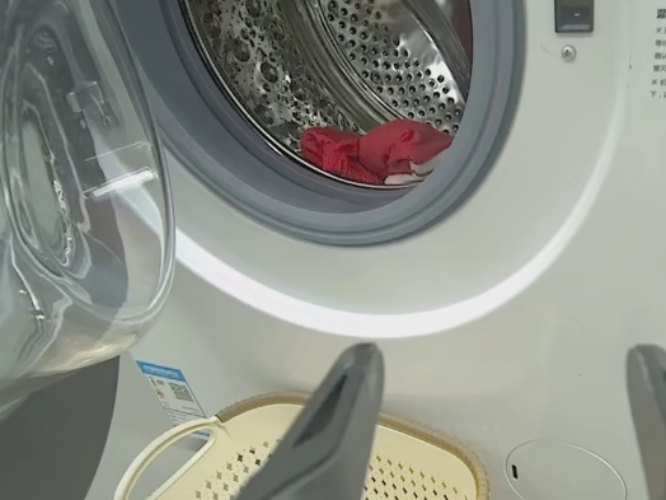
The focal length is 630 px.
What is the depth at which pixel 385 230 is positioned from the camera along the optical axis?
1.486 ft

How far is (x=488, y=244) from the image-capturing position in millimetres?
415

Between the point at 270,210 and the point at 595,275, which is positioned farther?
the point at 270,210

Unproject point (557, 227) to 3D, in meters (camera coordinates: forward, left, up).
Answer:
(0.380, -0.140, 0.016)

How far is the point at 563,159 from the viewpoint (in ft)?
1.18

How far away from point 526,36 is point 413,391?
0.29 meters

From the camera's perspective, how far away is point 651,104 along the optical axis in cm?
30.1

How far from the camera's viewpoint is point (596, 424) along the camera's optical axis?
1.402 feet

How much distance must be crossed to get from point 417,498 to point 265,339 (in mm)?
189

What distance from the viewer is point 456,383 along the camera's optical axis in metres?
0.47

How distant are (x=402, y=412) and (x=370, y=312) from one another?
0.09m

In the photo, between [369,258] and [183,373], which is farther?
[183,373]

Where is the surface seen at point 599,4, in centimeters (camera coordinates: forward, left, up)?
(30.8, -13.4, 12.6)

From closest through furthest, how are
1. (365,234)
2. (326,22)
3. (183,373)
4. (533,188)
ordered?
(533,188) → (365,234) → (183,373) → (326,22)

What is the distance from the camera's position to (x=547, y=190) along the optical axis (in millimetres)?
373

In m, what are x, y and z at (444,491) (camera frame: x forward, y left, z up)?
(0.493, -0.088, -0.197)

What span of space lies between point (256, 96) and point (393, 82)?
206mm

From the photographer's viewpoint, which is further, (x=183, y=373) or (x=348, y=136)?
(x=183, y=373)

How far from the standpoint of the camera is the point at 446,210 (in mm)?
420

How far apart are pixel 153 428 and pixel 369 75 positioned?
0.48 metres

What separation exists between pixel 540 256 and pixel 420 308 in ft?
0.38

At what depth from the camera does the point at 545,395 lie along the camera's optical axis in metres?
0.44

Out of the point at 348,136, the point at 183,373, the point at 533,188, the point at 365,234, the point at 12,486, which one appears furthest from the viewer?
the point at 183,373
